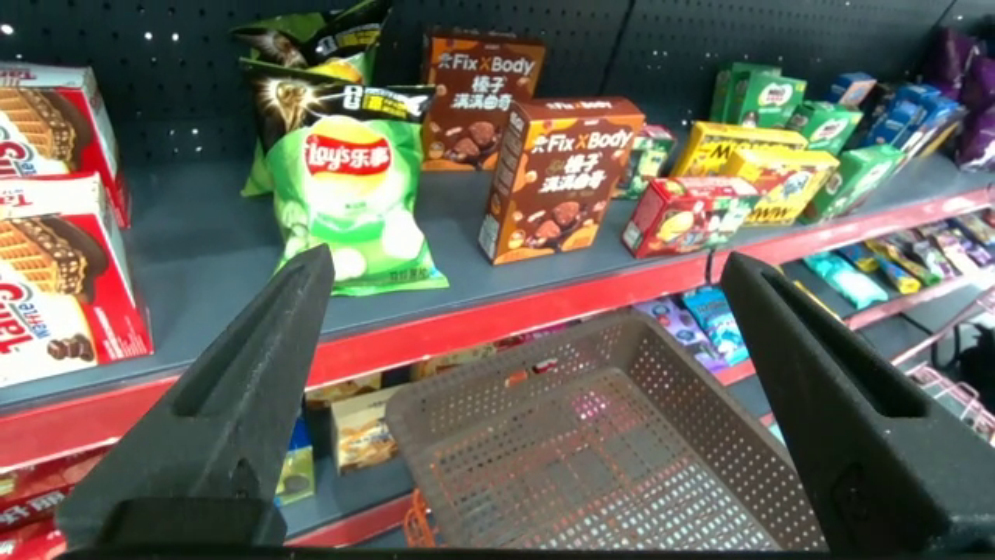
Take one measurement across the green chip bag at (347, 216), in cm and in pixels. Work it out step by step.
Actual span ≈ 19.2 cm
Endpoints: (339, 83), (353, 294)
Apparent span = √((353 − 339)² + (294 − 83)²) = 211 px
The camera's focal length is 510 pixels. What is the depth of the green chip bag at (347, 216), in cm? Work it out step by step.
Depth = focal length × actual span / apparent span = 510 × 19.2 / 211 = 46.4 cm
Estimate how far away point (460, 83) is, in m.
0.593
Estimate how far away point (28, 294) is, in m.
0.316
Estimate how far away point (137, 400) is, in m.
0.379
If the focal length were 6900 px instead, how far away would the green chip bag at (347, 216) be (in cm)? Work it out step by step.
Depth = focal length × actual span / apparent span = 6900 × 19.2 / 211 = 627.9 cm
